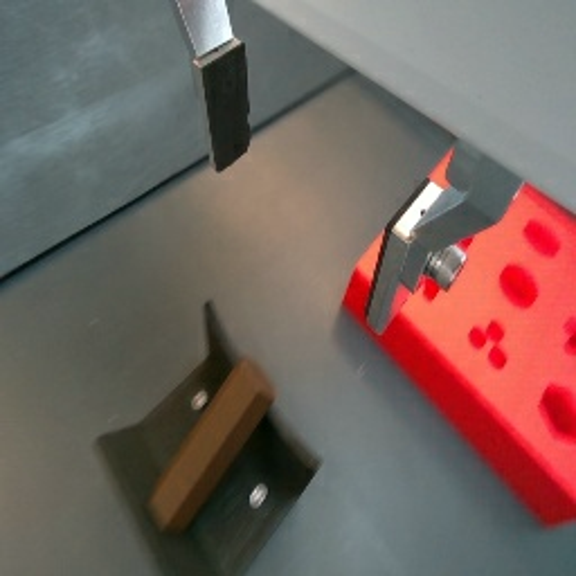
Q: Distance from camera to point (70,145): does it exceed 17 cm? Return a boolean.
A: True
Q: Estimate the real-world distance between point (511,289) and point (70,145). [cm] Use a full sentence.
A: The straight-line distance between point (511,289) and point (70,145) is 46.4 cm.
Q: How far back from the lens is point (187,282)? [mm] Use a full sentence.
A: Point (187,282) appears at a camera distance of 354 mm.
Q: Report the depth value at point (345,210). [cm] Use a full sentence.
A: Point (345,210) lies at roughly 42.4 cm from the camera.
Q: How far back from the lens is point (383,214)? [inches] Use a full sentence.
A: The z-distance from the camera to point (383,214) is 16.9 in.
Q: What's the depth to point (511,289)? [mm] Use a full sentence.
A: From where the picture was taken, point (511,289) is about 363 mm away.
